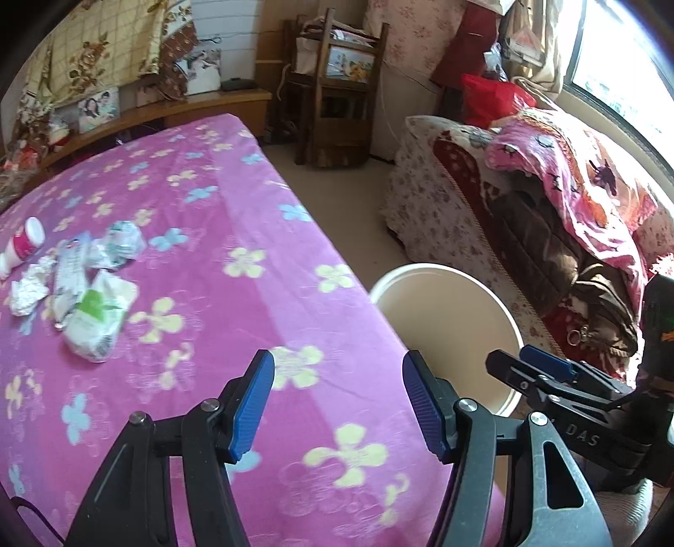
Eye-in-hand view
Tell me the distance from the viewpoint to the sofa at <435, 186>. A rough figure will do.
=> About 68 cm
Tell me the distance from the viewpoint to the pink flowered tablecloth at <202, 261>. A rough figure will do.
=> About 21 cm
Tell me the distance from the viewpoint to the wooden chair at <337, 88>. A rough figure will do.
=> About 102 cm
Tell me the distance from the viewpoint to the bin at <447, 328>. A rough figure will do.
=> About 46 cm
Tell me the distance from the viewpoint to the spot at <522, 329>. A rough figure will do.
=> About 52 cm
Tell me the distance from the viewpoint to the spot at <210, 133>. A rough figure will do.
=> About 43 cm
